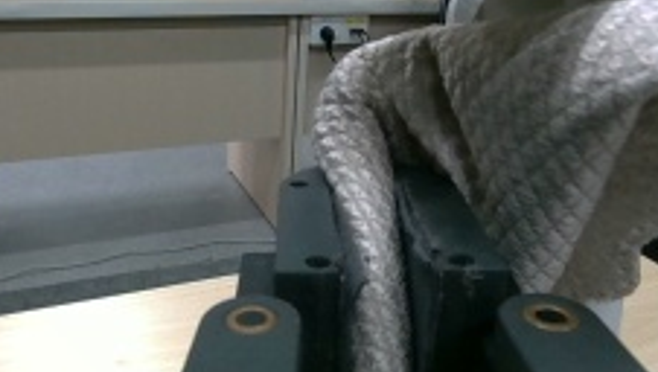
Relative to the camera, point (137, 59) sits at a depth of 1.545 m.
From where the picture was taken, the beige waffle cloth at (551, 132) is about 0.086 m away.
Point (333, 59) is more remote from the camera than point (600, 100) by 1.663 m.
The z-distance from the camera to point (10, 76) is 1.438 m.
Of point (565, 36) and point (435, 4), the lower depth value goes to point (565, 36).
